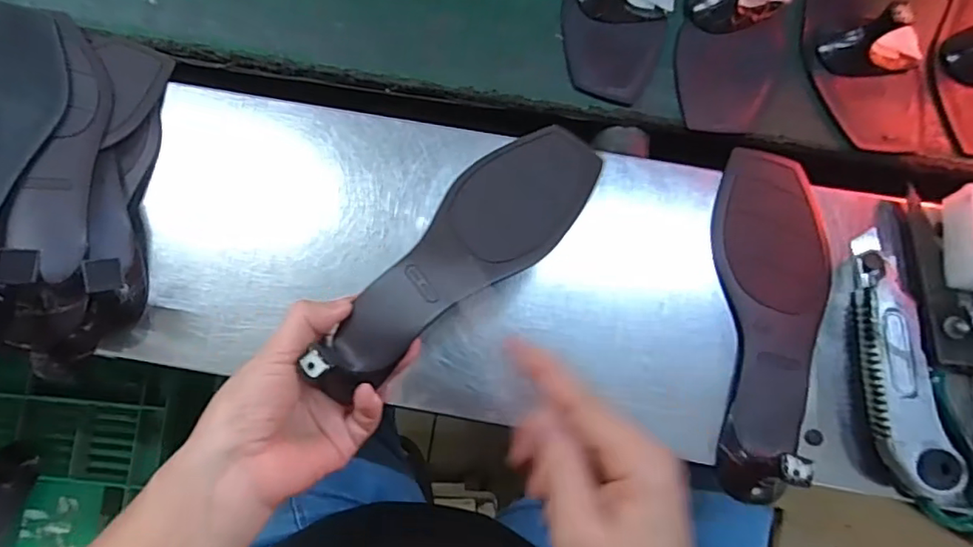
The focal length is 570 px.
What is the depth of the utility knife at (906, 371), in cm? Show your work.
Edges: (868, 231), (958, 514)
True span across the view ≈ 18.5 cm
Span in the image = sqrt((958 - 868)^2 + (514 - 231)^2) = 297 px
Depth = focal length * true span / span in the image = 570 * 18.5 / 297 = 35.5 cm
